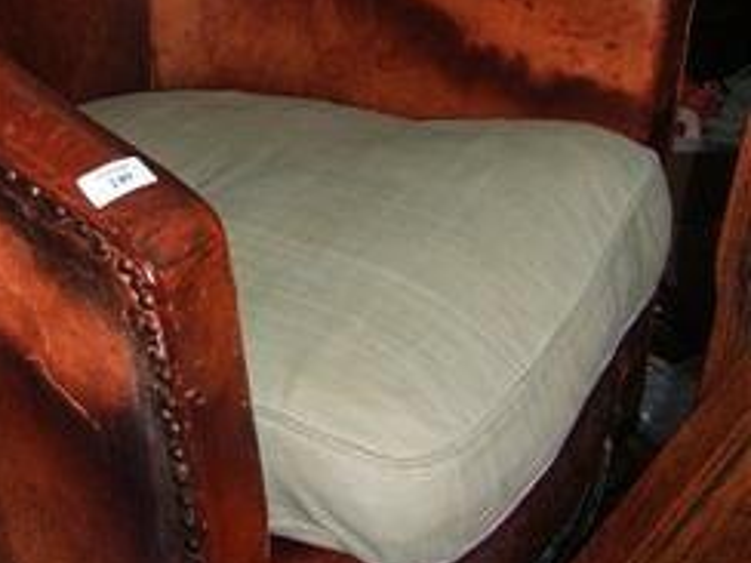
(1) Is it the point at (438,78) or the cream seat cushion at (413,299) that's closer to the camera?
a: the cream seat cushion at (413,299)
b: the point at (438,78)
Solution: a
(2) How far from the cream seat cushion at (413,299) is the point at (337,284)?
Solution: 0.2 feet
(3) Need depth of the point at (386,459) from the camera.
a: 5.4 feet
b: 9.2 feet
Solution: a
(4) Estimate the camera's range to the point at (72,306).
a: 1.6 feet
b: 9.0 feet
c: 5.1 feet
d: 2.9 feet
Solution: c
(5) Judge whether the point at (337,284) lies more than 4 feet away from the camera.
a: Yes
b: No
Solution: a
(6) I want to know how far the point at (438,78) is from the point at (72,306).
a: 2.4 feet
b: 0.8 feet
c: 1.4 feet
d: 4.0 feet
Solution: a
